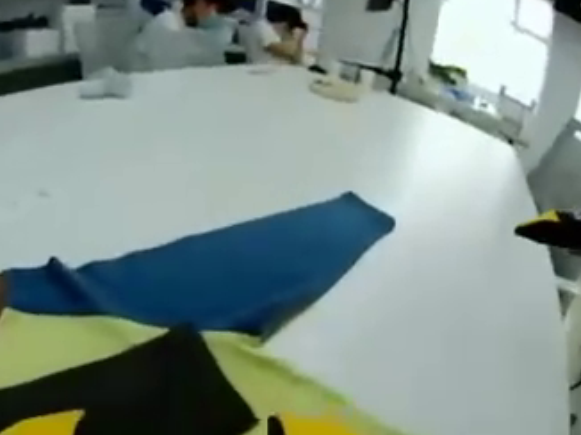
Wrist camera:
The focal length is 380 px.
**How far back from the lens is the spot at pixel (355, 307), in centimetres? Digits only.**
32

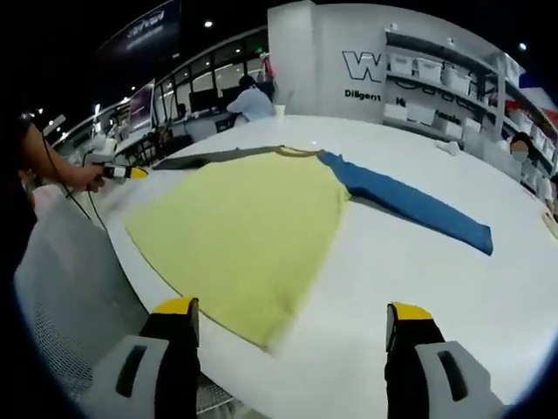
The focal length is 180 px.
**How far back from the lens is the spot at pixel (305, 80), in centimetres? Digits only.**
202

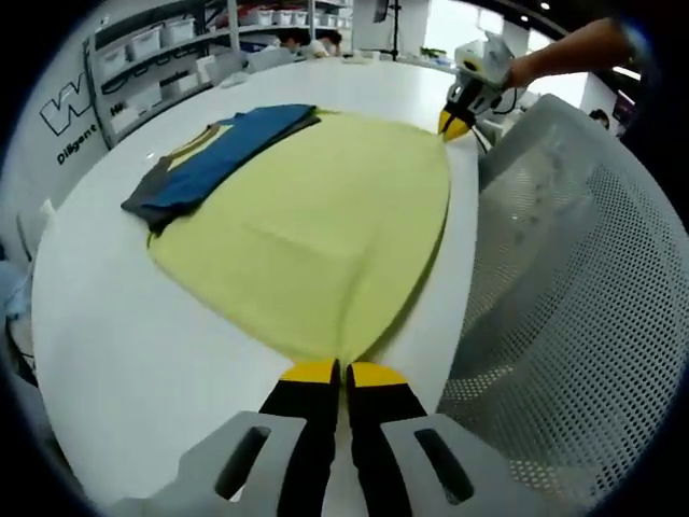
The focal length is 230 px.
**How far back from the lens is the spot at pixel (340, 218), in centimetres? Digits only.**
19

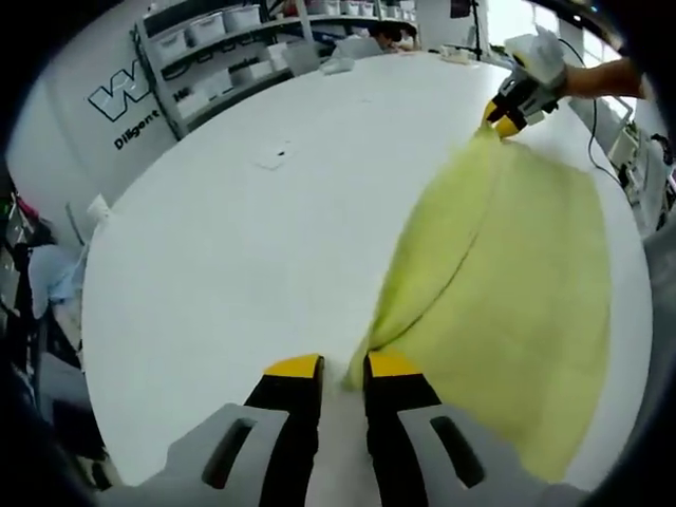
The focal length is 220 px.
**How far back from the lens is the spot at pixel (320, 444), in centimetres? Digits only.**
10

